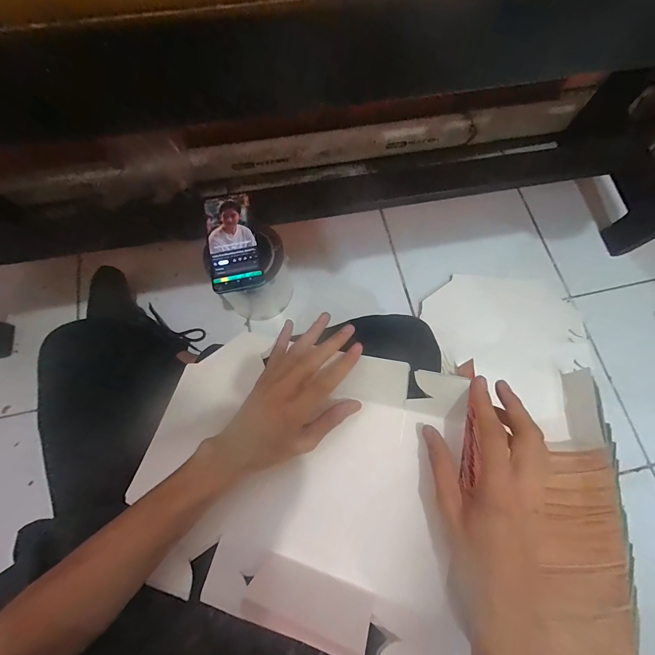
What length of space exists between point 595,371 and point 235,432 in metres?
0.58

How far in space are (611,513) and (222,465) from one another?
49.0cm

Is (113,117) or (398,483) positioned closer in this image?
(398,483)

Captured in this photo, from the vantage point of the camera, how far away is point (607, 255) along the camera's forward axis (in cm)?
62.7

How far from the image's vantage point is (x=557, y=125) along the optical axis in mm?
659

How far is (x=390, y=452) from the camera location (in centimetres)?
32.7

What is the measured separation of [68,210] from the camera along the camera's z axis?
571mm

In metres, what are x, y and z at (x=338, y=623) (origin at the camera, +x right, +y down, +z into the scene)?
(0.010, 0.261, 0.273)

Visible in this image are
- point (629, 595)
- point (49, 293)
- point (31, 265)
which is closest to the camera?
point (629, 595)

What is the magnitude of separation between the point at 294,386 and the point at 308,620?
206mm

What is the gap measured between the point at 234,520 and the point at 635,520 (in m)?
0.63

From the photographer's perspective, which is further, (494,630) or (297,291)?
(297,291)

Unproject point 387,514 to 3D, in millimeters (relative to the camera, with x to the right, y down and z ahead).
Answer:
(61, 188, 311)

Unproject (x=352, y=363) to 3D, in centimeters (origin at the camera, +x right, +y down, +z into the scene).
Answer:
(2.6, 3.6, 31.0)

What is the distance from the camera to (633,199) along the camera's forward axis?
0.56 m

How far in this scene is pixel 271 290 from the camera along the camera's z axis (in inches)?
21.77

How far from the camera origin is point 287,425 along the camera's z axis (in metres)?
0.28

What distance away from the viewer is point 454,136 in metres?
0.65

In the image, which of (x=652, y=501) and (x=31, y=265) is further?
(x=31, y=265)

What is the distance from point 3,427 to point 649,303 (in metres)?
1.17

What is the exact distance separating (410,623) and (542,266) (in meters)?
0.61

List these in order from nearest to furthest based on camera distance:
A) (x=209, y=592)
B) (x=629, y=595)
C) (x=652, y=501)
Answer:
1. (x=209, y=592)
2. (x=629, y=595)
3. (x=652, y=501)

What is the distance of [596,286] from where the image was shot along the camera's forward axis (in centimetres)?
64.8
